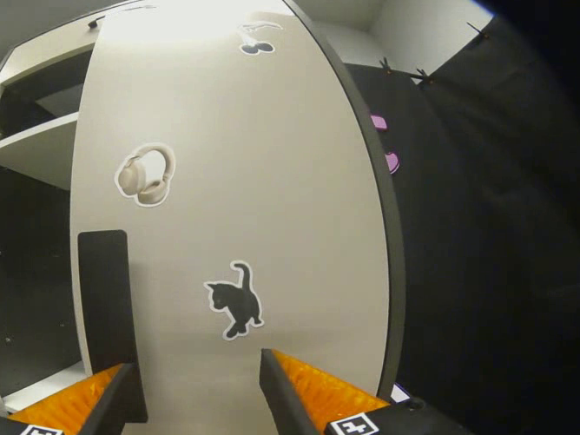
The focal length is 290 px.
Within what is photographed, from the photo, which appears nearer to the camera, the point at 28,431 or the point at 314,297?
the point at 28,431

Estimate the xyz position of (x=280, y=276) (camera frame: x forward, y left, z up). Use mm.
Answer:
(218, 7, -53)

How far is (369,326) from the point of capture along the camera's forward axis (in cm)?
23.0

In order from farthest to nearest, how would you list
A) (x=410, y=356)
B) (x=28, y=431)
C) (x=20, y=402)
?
1. (x=410, y=356)
2. (x=20, y=402)
3. (x=28, y=431)

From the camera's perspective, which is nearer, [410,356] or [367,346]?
[367,346]

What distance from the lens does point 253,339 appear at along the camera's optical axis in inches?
7.96

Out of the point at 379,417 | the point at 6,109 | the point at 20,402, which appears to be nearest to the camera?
the point at 379,417

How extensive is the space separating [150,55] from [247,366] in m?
0.371

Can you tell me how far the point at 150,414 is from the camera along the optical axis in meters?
0.164

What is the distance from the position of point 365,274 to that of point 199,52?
0.303m

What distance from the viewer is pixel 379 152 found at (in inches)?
10.58

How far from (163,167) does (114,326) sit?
152mm

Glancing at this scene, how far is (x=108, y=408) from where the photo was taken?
7.1 cm

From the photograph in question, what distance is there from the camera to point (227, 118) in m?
0.236

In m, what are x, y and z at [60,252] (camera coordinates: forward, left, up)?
(0.420, 0.459, -0.074)

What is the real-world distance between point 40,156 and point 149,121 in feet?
0.833

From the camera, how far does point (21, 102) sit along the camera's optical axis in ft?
0.939

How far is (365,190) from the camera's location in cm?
25.3

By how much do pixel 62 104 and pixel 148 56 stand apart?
1.067 feet

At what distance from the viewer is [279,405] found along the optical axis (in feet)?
0.334

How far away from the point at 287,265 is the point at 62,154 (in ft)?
1.252

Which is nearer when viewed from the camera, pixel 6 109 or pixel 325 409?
pixel 325 409

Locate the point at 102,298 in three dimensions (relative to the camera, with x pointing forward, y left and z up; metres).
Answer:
(0.159, 0.132, -0.067)
